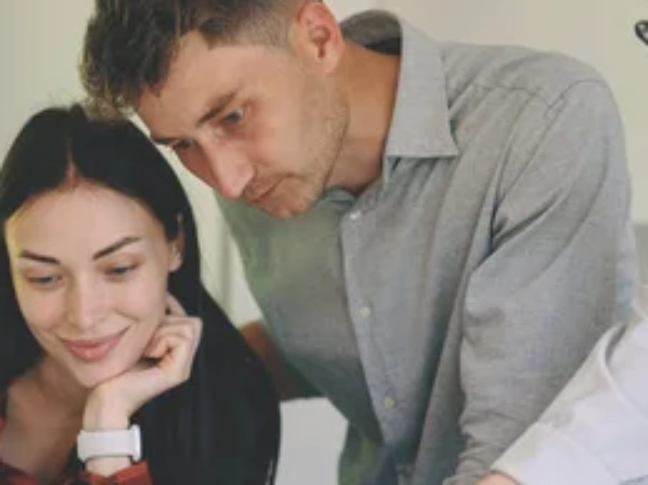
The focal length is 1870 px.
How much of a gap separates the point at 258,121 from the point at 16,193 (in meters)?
0.35

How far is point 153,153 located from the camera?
2.03 meters

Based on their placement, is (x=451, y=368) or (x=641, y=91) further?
(x=641, y=91)

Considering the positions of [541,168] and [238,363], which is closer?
[541,168]

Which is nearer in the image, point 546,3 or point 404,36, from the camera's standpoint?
point 404,36

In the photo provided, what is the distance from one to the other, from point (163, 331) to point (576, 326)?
0.51 m

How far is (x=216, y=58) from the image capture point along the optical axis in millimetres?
1759

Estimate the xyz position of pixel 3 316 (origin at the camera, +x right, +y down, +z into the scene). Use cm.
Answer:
(-36, 8, 209)

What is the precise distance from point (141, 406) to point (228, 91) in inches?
16.6

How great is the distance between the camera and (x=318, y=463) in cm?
330

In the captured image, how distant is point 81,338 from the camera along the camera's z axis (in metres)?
1.98

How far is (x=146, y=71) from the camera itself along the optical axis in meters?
1.76

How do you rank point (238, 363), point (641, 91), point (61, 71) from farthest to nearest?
point (61, 71) → point (641, 91) → point (238, 363)

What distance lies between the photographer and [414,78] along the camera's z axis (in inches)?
74.5

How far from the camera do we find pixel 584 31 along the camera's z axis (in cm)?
297

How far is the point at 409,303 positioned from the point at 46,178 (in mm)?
418

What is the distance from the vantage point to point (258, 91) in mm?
1781

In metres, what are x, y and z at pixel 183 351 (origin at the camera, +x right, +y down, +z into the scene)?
(-0.15, 0.12, 2.00)

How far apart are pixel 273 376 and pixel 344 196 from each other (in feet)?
1.07

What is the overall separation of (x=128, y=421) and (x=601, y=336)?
22.0 inches

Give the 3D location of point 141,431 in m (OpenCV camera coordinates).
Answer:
(-0.20, 0.21, 2.03)

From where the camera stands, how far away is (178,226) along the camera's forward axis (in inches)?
80.9

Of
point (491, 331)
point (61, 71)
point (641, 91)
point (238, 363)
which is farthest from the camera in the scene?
point (61, 71)
